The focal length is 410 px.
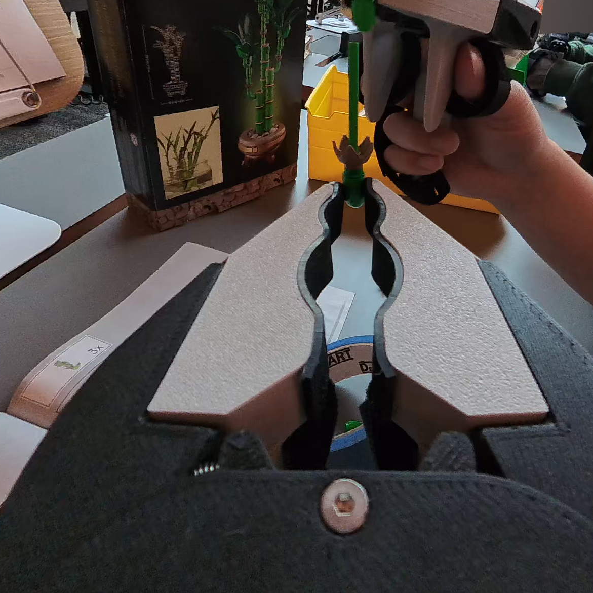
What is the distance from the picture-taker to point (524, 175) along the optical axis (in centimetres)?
22.7

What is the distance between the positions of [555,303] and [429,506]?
42.0 cm

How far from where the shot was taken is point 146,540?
0.057 m

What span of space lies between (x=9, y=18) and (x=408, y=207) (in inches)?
13.94

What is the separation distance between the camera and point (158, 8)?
29.8 centimetres

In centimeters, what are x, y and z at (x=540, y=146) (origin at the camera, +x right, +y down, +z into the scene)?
(14.7, -9.0, 21.1)

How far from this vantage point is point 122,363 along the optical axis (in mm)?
82

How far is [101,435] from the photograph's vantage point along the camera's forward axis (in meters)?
0.072

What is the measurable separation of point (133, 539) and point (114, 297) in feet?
1.108

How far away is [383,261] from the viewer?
0.100m

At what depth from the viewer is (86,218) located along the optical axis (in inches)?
17.41

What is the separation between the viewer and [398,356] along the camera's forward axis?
7.4cm

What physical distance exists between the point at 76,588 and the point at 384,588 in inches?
1.30

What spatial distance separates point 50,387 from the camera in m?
0.299

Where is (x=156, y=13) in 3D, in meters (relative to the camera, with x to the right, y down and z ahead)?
(-0.106, -0.222, 0.300)

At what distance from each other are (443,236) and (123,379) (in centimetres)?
7.5

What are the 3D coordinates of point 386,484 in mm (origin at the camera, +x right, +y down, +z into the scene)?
(12, 23, 56)
